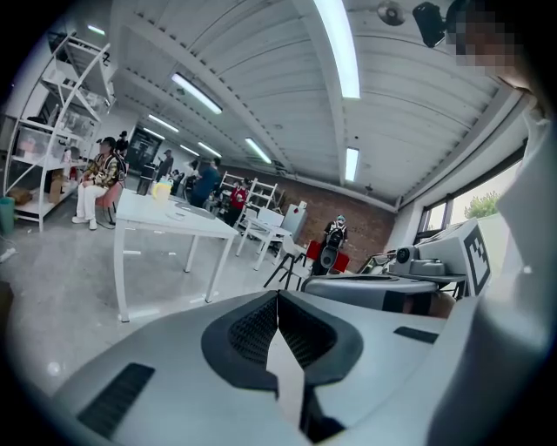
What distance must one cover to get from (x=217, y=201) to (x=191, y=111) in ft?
10.25

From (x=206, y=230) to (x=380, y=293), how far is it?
89.4 centimetres

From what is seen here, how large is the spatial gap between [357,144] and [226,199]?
4.86 m

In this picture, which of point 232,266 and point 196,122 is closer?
point 232,266

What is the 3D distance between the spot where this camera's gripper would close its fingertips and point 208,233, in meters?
0.85

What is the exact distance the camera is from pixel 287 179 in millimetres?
4854

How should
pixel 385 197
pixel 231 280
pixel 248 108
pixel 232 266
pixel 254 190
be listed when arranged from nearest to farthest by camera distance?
pixel 231 280 < pixel 232 266 < pixel 248 108 < pixel 385 197 < pixel 254 190

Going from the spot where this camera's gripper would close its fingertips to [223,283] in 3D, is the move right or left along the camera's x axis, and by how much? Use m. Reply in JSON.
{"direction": "left", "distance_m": 0.659}

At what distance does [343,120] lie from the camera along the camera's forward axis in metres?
1.61

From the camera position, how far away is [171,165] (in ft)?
11.06

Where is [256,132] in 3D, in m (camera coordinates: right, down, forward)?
(-0.505, -2.237, 2.854)

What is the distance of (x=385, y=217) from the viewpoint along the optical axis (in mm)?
3277

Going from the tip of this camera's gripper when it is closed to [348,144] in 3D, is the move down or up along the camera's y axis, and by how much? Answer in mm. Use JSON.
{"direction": "up", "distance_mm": 1620}

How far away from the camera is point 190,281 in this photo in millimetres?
1197

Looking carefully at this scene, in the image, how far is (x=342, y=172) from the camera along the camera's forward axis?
3051 mm

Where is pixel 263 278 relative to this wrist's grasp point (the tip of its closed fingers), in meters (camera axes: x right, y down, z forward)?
(-0.225, 0.827, 1.900)

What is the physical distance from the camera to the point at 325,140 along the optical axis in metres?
2.48

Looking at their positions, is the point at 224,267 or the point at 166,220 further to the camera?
the point at 224,267

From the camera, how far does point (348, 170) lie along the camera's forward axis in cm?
246.5

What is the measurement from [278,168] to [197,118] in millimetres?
3239

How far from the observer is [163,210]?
0.68 metres

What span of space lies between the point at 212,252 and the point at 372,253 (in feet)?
13.48

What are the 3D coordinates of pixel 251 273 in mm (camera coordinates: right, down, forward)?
(-409, 792, 1999)

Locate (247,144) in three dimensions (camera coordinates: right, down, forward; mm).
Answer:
(-1022, -2779, 4148)

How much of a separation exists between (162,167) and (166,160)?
26.5 cm

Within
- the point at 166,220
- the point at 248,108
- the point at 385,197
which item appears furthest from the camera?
the point at 385,197

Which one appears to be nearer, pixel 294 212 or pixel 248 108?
pixel 248 108
